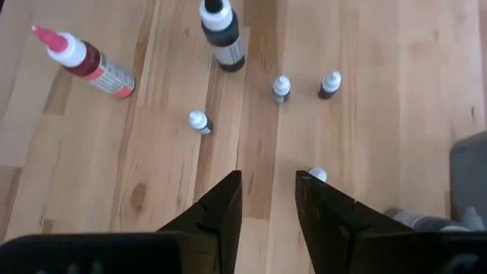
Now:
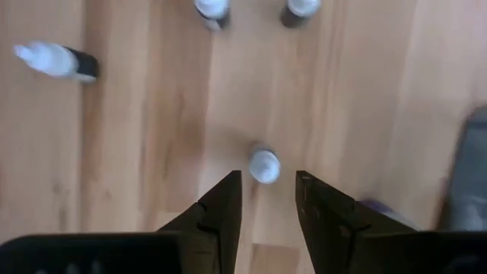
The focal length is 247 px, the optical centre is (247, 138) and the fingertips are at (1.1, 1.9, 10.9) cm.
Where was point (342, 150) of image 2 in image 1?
[366, 173]
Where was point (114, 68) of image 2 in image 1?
[220, 125]
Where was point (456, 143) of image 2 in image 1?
[448, 166]
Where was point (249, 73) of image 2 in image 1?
[301, 127]
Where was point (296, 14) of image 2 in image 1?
[326, 91]
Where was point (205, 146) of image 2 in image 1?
[275, 173]
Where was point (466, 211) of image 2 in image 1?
[468, 214]
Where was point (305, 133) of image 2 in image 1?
[340, 163]
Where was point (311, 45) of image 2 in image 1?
[337, 108]
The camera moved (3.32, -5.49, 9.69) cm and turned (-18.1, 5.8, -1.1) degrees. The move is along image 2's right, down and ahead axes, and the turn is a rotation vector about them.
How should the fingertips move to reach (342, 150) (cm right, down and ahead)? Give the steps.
Match in image 1: (366, 173)
Lens distortion: small
With the camera's turn undone = (366, 173) rotated by (18.1, -5.8, 1.1) degrees = (337, 96)
Shift in y = 96 - 150 = -54 px
Pixels from centre = 96 - 138 = -42 px
Depth = (focal length * move down - pixels from centre * move ahead) / shift = (247 * (-5.49) - (-42) * 9.69) / (-54) = (-1356.03 - (-406.98)) / (-54) = -949.05 / (-54) = 17.6 cm
Right of the camera = (x - centre x) * depth / focal length = (342 - 247) * 17.6 / 247 = 6.8 cm
Down from the camera = (y - centre y) * depth / focal length = (150 - 138) * 17.6 / 247 = 0.9 cm
Offset = (right, down, depth) - fingertips = (6.8, 0.9, 17.6) - (1.1, 1.9, 10.9) = (5.7, -1.0, 6.7) cm
Between the fingers? no
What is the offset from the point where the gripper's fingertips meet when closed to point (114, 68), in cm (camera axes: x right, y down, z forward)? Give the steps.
Match in image 1: (220, 125)
Lens distortion: small
With the camera's turn undone = (220, 125) rotated by (18.1, -5.8, 1.1) degrees = (192, 41)
Shift in x = 192 - 114 = 78 px
Pixels from centre = 192 - 247 = -55 px
Depth = (focal length * move right - pixels from centre * move ahead) / shift = (247 * 3.32 - (-55) * 9.69) / 78 = (820.04 - (-532.95)) / 78 = 1352.99 / 78 = 17.3 cm
Right of the camera = (x - centre x) * depth / focal length = (114 - 247) * 17.3 / 247 = -9.3 cm
Down from the camera = (y - centre y) * depth / focal length = (68 - 138) * 17.3 / 247 = -4.9 cm
Offset = (right, down, depth) - fingertips = (-9.3, -4.9, 17.3) - (1.1, 1.9, 10.9) = (-10.4, -6.8, 6.4) cm
Between the fingers? no
